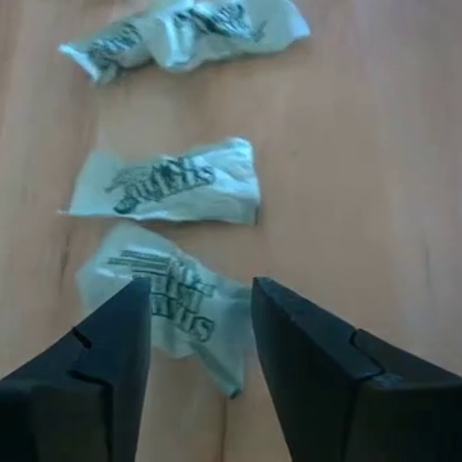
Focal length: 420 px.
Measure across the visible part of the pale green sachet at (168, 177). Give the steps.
Physical span ≈ 5.7 cm
Edges: (78, 175), (256, 180)
Span in the image = √((256 - 78)² + (180 - 175)²) = 178 px
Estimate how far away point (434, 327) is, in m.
0.10
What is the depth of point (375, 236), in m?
0.11
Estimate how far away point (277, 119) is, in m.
0.13
